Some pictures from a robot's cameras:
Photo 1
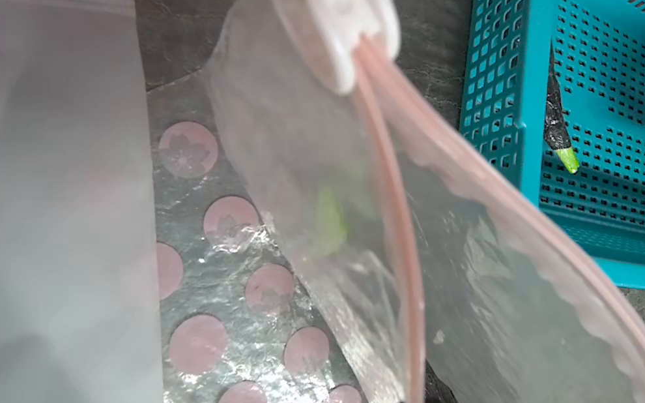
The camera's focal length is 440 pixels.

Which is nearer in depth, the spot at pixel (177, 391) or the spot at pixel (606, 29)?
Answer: the spot at pixel (177, 391)
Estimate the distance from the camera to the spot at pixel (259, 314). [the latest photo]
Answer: roughly 0.252 meters
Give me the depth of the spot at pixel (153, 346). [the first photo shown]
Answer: roughly 0.233 meters
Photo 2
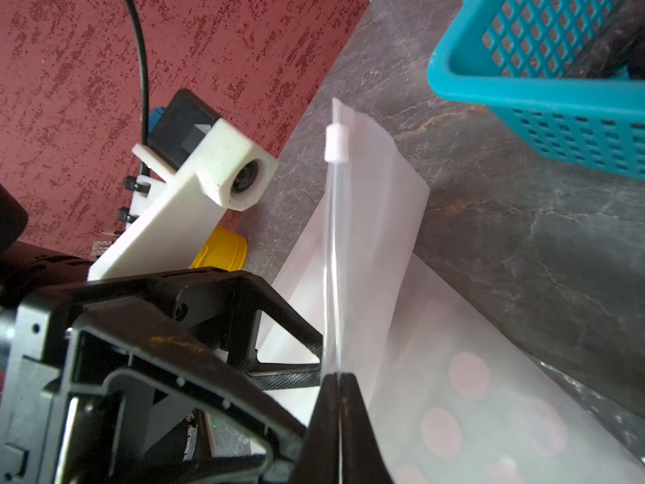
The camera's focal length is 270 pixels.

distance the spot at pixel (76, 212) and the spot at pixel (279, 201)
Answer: roughly 0.340 meters
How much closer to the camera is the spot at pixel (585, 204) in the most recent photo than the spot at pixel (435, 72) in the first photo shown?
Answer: 0.122 meters
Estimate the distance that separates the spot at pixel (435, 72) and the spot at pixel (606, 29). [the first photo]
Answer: roughly 0.204 meters
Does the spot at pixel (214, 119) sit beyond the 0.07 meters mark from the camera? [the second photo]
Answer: yes
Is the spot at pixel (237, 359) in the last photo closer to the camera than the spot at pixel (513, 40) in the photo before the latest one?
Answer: yes
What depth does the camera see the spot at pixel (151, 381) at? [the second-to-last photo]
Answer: roughly 0.233 meters
